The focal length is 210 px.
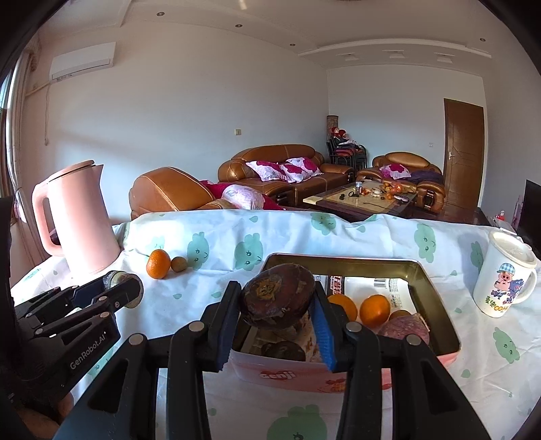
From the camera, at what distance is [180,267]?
0.307 meters

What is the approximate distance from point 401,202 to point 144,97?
2.888 m

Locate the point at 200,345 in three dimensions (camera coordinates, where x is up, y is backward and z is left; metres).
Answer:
(-0.042, -0.067, 0.027)

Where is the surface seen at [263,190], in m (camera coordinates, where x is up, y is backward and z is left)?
(0.435, -2.070, 0.089)

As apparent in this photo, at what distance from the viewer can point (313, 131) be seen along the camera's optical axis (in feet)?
12.554

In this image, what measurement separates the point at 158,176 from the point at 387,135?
13.451 ft

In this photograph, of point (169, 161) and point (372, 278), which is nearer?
point (372, 278)

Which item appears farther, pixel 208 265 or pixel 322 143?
pixel 322 143

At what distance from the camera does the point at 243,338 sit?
188mm

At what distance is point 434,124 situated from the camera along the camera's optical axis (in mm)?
2652

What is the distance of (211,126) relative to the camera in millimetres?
2371

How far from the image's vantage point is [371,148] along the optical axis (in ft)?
12.195

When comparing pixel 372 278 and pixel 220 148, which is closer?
pixel 372 278

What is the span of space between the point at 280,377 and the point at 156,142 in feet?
8.236

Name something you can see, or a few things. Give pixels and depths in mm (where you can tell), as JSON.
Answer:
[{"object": "white mug", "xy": [504, 279]}, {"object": "tin box", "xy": [436, 305], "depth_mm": 156}]

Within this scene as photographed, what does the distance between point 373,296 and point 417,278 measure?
0.262 ft

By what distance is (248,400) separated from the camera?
0.428ft

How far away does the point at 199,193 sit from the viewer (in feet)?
3.901
